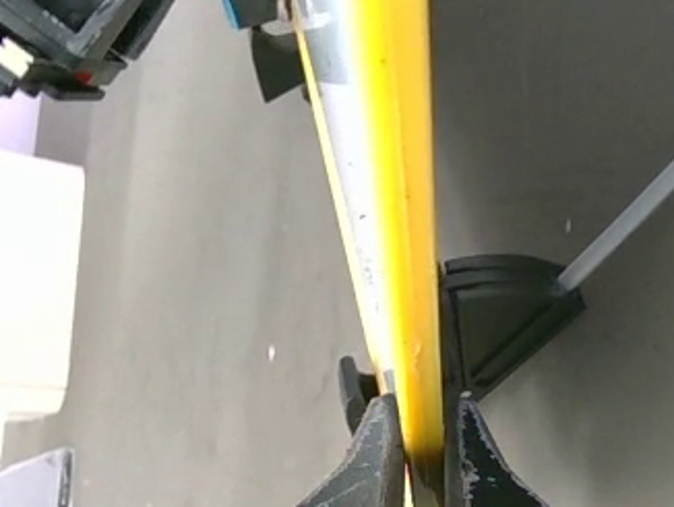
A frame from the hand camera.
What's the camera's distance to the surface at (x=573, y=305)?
The depth is 19.1 centimeters.
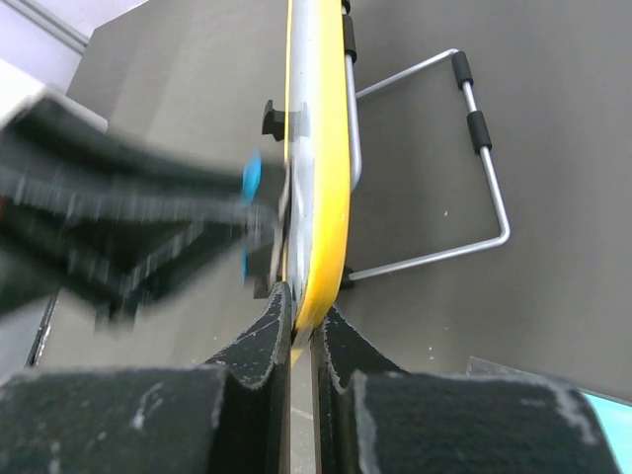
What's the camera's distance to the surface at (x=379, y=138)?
The depth is 29.2 centimeters.
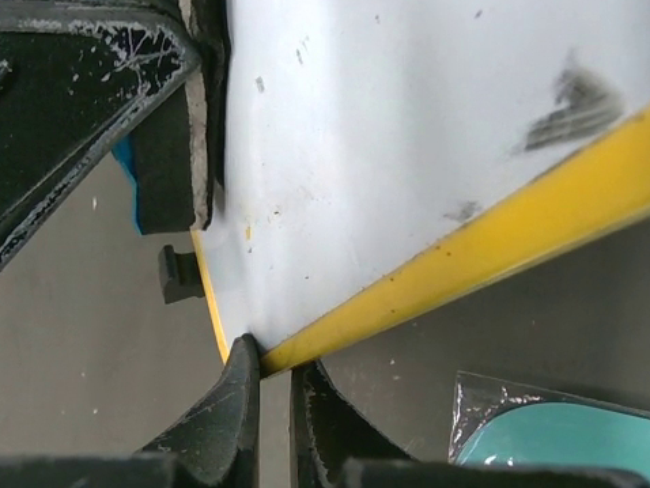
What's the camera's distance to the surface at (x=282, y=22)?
The depth is 10.2 centimeters.
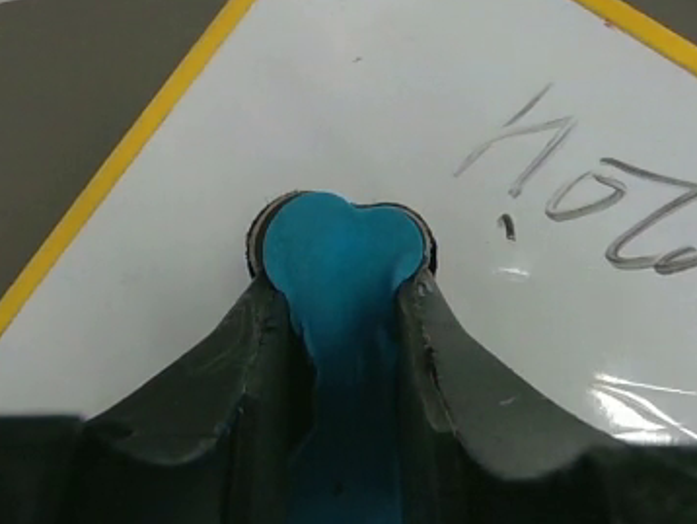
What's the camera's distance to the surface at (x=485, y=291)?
The depth is 17.4 centimeters.
